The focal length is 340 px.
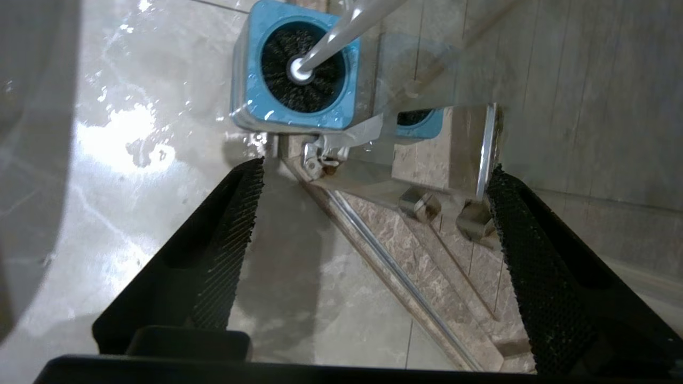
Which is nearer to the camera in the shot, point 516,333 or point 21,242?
point 21,242

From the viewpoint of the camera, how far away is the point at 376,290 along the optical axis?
561 mm

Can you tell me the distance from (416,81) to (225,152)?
29.6 centimetres

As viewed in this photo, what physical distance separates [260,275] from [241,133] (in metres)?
0.20

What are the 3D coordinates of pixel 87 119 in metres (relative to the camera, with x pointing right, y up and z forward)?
(-0.285, 0.079, 0.381)

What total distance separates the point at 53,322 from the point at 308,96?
39.1 centimetres

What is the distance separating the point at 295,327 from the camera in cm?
51.4

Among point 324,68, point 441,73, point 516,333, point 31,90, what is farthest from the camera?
point 516,333

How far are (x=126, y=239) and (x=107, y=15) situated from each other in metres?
0.26

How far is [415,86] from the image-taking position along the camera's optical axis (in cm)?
51.7

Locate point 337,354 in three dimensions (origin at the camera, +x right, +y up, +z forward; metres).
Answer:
(-0.008, -0.265, 0.547)

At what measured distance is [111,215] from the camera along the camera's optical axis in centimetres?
40.0

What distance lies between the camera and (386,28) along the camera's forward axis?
0.48 meters

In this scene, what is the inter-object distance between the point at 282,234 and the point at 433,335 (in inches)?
12.41

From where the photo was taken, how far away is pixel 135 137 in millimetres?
402

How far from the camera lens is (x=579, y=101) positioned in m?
0.67

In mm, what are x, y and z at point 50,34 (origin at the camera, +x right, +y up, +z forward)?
(-309, 164, 361)

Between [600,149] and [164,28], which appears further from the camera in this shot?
[600,149]

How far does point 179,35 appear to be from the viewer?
408mm

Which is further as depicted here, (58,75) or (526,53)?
(526,53)

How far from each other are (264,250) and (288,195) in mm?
85

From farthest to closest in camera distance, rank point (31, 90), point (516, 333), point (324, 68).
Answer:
point (516, 333) > point (31, 90) > point (324, 68)

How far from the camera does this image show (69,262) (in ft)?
1.27
